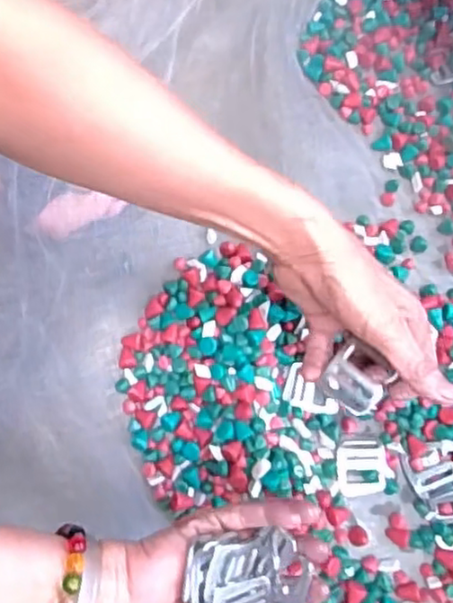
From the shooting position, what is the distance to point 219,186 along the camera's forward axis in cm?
34.2

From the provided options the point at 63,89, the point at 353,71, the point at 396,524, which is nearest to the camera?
the point at 63,89

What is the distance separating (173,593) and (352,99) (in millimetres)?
428

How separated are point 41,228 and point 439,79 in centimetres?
38.4

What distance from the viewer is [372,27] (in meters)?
0.606

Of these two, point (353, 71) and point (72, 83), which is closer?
point (72, 83)

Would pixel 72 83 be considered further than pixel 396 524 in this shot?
No

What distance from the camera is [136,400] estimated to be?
0.531m

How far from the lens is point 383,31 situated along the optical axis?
0.603m

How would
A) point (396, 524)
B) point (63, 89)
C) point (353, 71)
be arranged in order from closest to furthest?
1. point (63, 89)
2. point (396, 524)
3. point (353, 71)

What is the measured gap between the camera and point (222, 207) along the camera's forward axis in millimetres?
355

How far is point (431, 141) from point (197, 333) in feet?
0.890

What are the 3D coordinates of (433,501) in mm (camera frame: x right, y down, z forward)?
(156, 149, 527)

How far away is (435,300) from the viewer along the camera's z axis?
1.853 ft

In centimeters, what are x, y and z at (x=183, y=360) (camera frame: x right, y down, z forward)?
(-3.5, 4.6, 53.4)

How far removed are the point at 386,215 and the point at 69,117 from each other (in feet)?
1.143

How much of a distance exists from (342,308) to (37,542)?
0.673 ft

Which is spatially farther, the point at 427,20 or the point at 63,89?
the point at 427,20

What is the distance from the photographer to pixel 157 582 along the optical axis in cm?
37.1

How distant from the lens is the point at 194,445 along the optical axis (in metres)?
0.525

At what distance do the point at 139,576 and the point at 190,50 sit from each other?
42.9 centimetres

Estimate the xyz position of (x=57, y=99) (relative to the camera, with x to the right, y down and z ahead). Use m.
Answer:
(-0.077, -0.092, 0.291)

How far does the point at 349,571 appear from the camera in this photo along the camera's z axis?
1.704 feet
